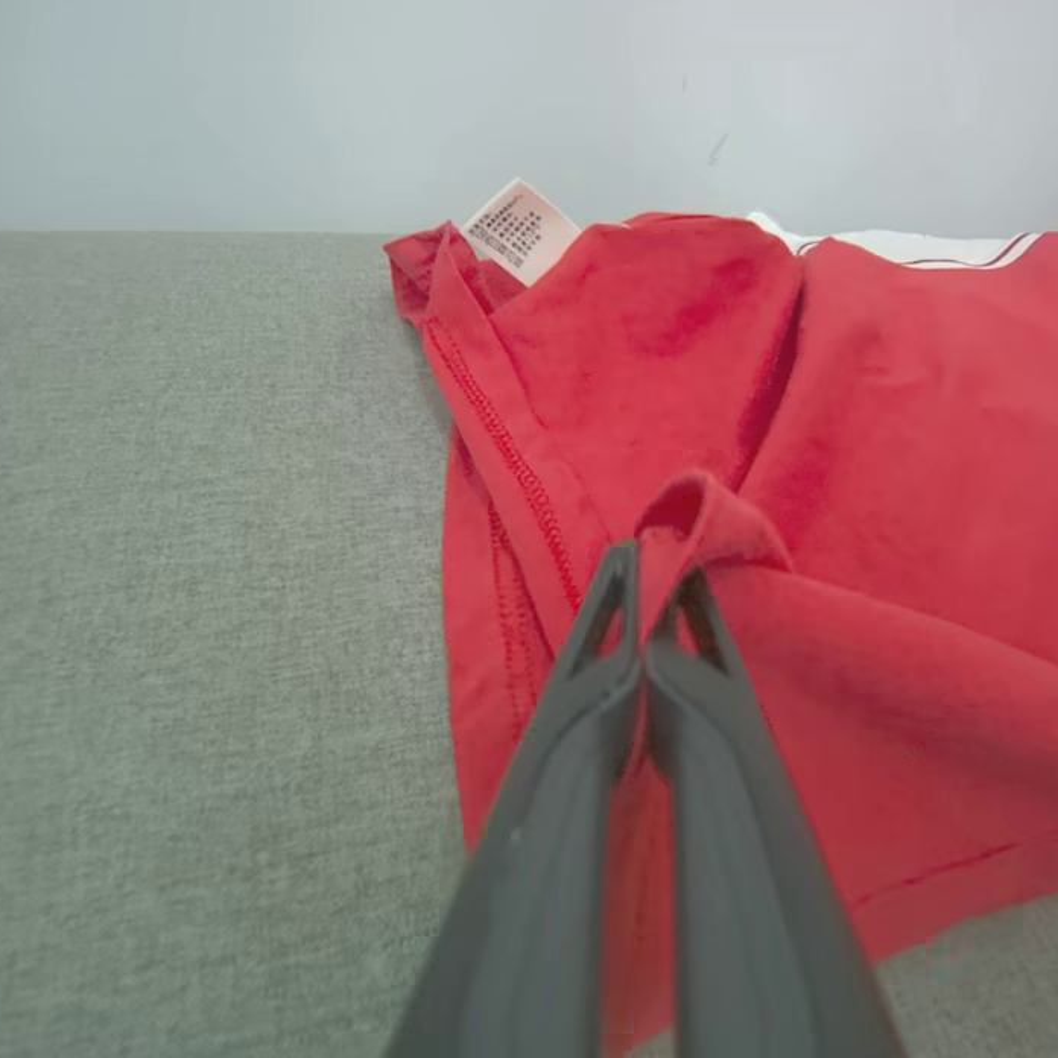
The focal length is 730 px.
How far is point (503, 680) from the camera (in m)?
0.16
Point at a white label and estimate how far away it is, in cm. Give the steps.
Position in the image: (522, 231)
Edge pixels: (487, 204), (554, 262)
Size in pixels = √((554 - 487)² + (262 - 204)²) = 89 px
Physical size ≈ 2.7 cm
Distance from the camera = focal length · physical size / size in pixels = 730 · 2.7 / 89 = 22.1 cm
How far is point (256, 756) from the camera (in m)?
0.14
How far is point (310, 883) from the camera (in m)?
0.13
